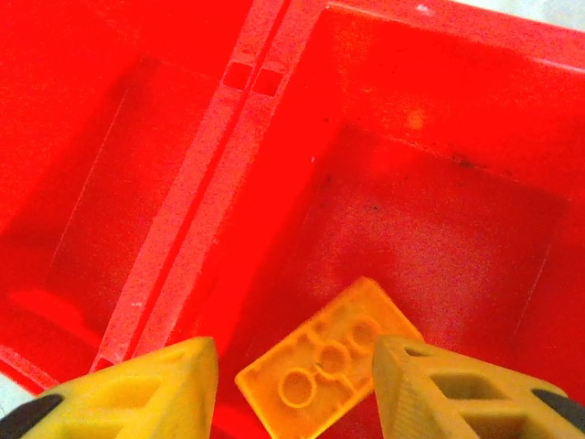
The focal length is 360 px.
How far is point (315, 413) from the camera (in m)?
0.119
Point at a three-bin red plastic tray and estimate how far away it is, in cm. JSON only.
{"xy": [214, 162], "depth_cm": 9.8}
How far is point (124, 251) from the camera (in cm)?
18.8
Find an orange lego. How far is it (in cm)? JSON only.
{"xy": [302, 386], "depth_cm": 12.1}
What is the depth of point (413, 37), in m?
0.102
